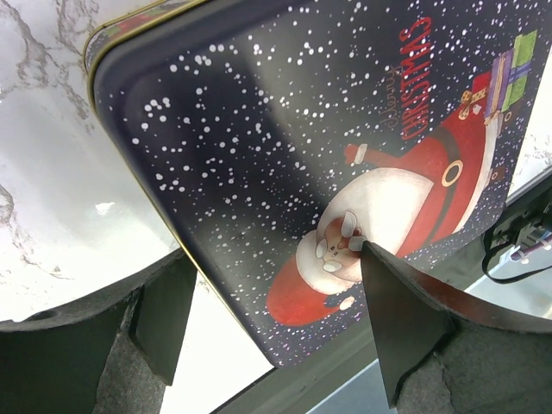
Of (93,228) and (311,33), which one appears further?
(93,228)

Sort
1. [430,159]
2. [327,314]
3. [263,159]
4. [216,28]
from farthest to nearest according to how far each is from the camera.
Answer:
[327,314], [430,159], [263,159], [216,28]

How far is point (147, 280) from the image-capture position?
9.8cm

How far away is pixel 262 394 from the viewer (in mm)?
308

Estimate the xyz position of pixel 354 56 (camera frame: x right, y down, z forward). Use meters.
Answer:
(0.021, -0.043, 0.095)

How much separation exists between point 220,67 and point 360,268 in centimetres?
10.3

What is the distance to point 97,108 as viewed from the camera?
0.258 ft

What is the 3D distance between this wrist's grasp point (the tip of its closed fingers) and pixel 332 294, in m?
0.035

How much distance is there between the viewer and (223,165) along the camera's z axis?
3.79 inches

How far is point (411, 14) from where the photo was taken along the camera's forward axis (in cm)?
9.6

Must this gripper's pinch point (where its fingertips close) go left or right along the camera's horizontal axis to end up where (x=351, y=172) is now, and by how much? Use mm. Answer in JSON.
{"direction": "right", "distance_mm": 27}

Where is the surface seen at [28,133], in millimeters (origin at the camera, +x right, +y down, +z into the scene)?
(-93, -28, 122)

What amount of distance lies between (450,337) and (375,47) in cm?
7.8

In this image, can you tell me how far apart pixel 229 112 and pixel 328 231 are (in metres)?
0.063

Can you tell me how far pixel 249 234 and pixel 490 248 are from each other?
0.360m

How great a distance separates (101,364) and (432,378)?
7.4cm

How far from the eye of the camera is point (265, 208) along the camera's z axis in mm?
111

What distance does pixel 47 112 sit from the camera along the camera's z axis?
0.401 feet

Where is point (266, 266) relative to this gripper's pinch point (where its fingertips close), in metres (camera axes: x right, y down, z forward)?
(-0.004, 0.003, -0.022)

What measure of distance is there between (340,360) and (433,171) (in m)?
0.270

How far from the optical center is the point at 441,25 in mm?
103

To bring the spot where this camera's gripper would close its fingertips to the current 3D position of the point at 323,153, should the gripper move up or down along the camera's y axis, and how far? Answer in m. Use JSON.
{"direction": "up", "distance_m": 0.037}

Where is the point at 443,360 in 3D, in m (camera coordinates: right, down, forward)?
(0.036, 0.033, 0.073)

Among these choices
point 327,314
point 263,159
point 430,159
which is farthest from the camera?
point 327,314

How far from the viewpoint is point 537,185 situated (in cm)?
36.2

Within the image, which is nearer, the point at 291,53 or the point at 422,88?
the point at 291,53

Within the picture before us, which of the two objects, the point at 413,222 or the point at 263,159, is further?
the point at 413,222
